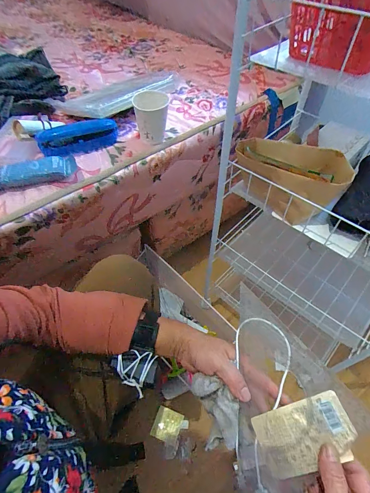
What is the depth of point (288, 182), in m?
0.406
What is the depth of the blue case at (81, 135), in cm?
56.0
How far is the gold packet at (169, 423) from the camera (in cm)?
70.6
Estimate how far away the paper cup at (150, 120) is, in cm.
55.2
